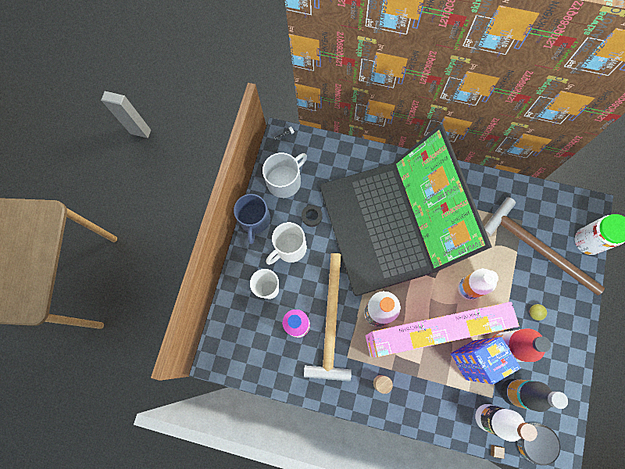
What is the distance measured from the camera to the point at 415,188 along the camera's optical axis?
3.958 ft

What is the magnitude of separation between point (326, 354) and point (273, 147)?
56.1cm

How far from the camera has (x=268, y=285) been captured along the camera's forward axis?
1.204 m

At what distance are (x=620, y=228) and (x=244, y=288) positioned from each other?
88.8cm

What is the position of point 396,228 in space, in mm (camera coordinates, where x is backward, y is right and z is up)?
(-1221, 213, 15)

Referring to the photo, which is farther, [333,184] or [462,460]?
[462,460]

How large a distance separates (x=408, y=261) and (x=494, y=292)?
221mm

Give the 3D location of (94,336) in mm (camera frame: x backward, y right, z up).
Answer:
(-2048, -924, -433)

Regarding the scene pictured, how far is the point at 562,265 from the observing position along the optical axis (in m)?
1.175

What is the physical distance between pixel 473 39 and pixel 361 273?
0.640 m

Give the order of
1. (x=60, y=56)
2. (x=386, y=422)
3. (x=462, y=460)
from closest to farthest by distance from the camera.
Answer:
(x=386, y=422) → (x=462, y=460) → (x=60, y=56)

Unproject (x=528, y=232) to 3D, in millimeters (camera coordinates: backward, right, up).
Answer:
(-1200, 537, 5)

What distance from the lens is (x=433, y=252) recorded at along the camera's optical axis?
1.178 m

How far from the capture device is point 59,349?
203.9cm

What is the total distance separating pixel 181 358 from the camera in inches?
44.97

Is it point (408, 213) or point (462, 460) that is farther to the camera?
point (462, 460)

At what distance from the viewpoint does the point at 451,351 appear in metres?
1.154

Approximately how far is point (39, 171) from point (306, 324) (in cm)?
178.0

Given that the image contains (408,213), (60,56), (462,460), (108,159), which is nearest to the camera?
(408,213)

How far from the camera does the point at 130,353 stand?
2026 mm

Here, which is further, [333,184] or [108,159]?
[108,159]

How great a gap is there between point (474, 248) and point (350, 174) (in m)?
0.381

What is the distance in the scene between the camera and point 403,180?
1238mm
